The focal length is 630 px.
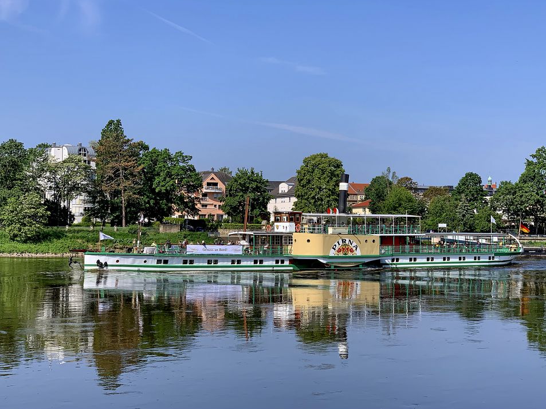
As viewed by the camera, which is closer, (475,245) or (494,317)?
(494,317)

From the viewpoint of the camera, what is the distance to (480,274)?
64830mm

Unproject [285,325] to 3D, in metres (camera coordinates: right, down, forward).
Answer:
(0.68, 6.87, 35.70)

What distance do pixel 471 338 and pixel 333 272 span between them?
3159cm

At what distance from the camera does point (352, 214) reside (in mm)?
66448

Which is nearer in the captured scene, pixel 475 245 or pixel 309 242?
pixel 309 242

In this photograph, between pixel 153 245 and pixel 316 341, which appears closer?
pixel 316 341

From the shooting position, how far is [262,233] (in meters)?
64.4

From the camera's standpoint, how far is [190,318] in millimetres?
37341

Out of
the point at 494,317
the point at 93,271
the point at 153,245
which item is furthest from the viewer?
the point at 153,245

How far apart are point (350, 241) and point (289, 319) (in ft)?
94.9

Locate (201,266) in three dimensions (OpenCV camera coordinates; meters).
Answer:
(-7.01, 6.10, 61.85)

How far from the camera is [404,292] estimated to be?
165 feet

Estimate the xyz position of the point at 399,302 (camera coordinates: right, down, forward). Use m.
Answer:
(8.97, 7.01, 44.76)

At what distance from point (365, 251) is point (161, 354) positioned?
4102cm

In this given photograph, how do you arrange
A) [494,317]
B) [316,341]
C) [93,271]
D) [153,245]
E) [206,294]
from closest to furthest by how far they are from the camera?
[316,341] → [494,317] → [206,294] → [93,271] → [153,245]

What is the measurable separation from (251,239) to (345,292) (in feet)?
103

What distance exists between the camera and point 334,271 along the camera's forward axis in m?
64.6

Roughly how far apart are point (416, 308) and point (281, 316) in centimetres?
1019

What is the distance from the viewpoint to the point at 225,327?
34.8 meters

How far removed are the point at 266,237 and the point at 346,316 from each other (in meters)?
28.8

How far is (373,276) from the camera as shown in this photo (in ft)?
203

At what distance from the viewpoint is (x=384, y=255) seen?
67.5 metres
